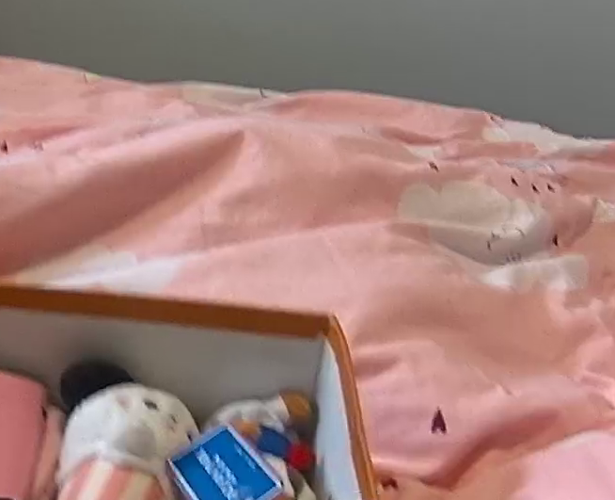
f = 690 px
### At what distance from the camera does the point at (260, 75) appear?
2.016 m.

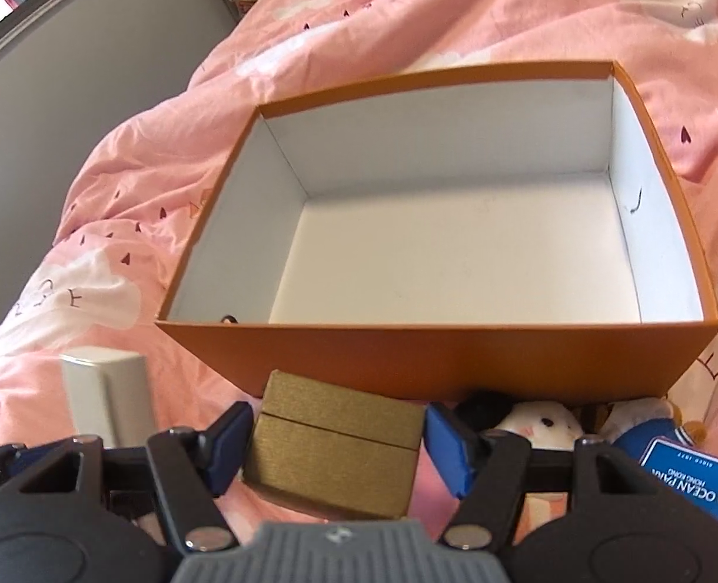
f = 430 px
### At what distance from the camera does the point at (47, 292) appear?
0.375 m.

